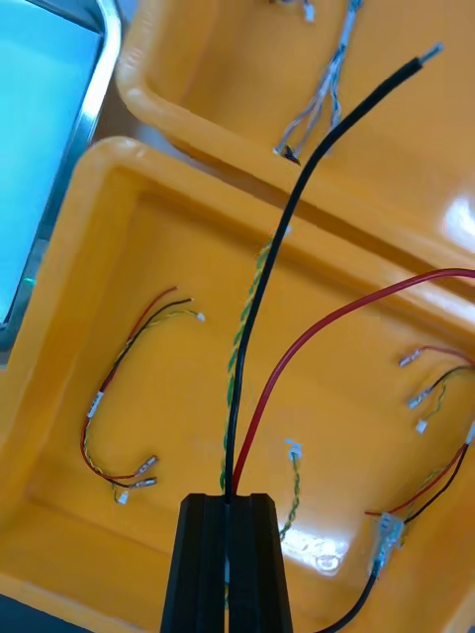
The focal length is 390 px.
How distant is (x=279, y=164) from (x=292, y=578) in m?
0.327

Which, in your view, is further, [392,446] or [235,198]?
[392,446]

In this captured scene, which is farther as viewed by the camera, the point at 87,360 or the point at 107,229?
the point at 87,360

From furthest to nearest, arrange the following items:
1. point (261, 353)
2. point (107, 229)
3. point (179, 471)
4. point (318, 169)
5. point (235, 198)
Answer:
point (179, 471) → point (261, 353) → point (318, 169) → point (107, 229) → point (235, 198)

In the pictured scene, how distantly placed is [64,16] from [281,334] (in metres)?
0.256

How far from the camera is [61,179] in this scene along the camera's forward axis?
0.884ft

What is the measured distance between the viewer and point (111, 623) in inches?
10.43

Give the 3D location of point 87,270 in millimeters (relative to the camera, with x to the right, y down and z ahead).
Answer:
(-88, -28, 242)

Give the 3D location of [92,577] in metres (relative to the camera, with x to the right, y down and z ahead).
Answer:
(-0.100, 0.192, 0.284)

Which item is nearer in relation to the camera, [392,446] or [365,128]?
[365,128]

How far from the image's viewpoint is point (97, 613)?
0.265 meters

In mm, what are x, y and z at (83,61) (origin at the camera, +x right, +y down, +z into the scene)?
(-96, -168, 255)

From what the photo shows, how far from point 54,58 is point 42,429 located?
263mm

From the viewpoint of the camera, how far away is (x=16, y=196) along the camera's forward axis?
0.273 m

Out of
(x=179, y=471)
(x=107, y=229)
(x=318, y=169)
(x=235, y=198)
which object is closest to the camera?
(x=235, y=198)

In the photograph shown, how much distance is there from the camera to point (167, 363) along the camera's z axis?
294 mm

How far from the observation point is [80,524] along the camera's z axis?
0.317 metres

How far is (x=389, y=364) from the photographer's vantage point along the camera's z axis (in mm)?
288

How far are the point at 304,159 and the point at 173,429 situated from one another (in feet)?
0.720

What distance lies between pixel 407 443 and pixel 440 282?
5.69 inches

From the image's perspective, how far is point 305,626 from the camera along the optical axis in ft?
1.084

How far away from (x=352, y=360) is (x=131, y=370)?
0.544ft

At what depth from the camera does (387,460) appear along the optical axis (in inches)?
11.93
